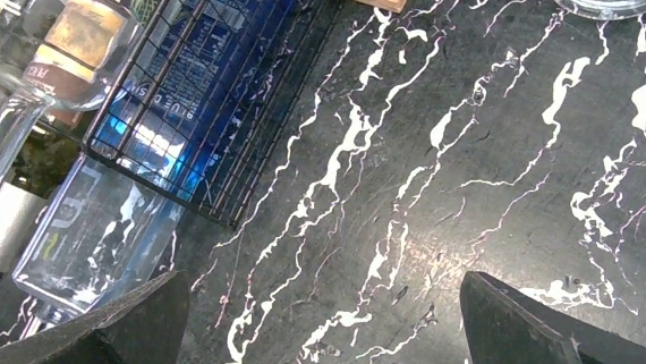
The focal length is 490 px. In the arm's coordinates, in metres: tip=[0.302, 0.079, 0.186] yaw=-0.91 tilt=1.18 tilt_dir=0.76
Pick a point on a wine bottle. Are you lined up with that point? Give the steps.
Wine bottle: pixel (48, 155)
Going straight down, the gripper lands at: (390, 324)
Offset right in the image ≈ -0.225 m
Offset up in the image ≈ 0.115 m
Image right, in the arm's axes = (cos(yaw), sin(yaw)) = (cos(-0.91), sin(-0.91)) = (0.614, -0.790)
Image up, in the arm's axes = (-sin(yaw), cos(yaw)) = (0.790, 0.614)
Move = offset right × image right + offset up × image up = -0.225 × (0.614, -0.790) + 0.115 × (0.790, 0.614) = (-0.047, 0.248) m
New position = tip + move = (0.302, 0.079) + (-0.047, 0.248) = (0.255, 0.327) m
Distance to move = √((-0.047)² + 0.248²) = 0.252 m
Lined up (within 0.02 m)? 0.252 ≥ 0.02, so no
